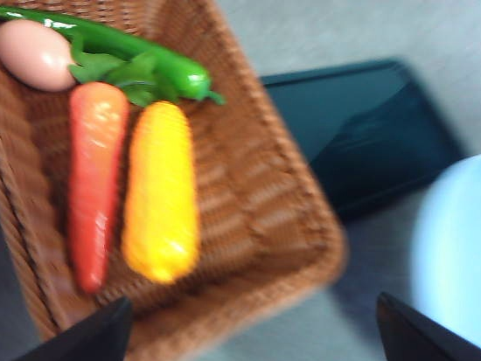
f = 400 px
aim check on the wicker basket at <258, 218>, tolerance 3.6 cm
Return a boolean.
False

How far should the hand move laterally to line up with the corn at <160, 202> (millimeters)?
63 mm to the left

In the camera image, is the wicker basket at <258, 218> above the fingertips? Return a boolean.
True

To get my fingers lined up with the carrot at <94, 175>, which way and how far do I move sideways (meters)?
0.108 m to the left

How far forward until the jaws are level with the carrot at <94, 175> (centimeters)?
15.1 cm

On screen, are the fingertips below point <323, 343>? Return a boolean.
False

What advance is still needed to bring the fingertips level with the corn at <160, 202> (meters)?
0.138 m

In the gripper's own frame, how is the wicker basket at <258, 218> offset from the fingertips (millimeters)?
1 mm to the right, 48 mm down, 194 mm forward

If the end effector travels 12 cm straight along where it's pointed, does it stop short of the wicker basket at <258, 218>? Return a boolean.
True

